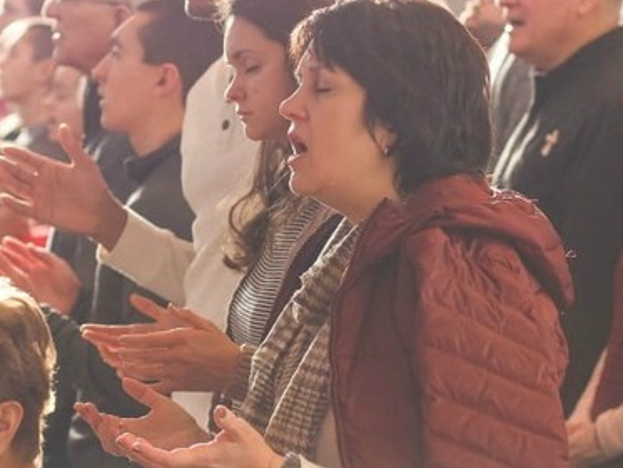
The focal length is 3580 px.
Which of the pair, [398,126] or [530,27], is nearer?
[398,126]

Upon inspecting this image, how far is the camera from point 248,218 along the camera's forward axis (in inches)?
188

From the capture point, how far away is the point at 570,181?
700 cm

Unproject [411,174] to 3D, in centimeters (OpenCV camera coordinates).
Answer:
(11, -6, 377)

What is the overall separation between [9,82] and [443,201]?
5122 millimetres

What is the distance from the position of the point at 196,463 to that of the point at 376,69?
1.82ft

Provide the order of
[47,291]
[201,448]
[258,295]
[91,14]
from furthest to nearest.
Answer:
[91,14], [47,291], [258,295], [201,448]

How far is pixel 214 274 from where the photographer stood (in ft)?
17.1

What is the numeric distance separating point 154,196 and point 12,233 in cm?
186

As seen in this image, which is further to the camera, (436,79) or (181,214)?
(181,214)

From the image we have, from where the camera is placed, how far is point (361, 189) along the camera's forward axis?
12.5 feet

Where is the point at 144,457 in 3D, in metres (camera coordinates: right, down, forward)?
(-0.16, 0.22, 3.47)

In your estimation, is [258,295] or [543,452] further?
[258,295]

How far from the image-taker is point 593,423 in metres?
6.55

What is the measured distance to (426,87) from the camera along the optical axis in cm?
378

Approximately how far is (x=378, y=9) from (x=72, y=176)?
4.88ft

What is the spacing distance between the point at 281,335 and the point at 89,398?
2031 mm

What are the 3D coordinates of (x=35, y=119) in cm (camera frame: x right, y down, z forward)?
(-67, -28, 875)

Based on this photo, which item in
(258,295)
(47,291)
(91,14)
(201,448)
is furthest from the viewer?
(91,14)

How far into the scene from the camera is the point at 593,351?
7106mm

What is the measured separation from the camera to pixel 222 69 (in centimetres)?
541

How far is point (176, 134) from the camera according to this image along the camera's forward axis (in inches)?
231

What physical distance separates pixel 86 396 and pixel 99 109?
3.45 ft
